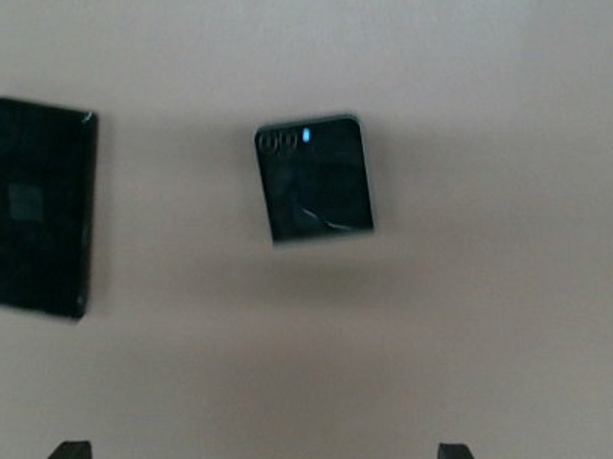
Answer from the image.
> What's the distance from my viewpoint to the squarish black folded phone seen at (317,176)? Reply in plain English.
Roughly 39.4 cm from the viewpoint.
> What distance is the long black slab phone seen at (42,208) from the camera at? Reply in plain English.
Around 40.9 cm.
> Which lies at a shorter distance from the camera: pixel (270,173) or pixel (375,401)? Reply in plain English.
Should be pixel (270,173).
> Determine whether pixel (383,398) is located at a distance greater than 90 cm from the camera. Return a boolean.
False
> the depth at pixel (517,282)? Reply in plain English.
Depth: 42.0 cm.
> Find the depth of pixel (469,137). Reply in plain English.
It's roughly 39.0 cm from the lens.
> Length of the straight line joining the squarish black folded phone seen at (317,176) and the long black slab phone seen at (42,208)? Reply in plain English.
Roughly 19.5 cm.
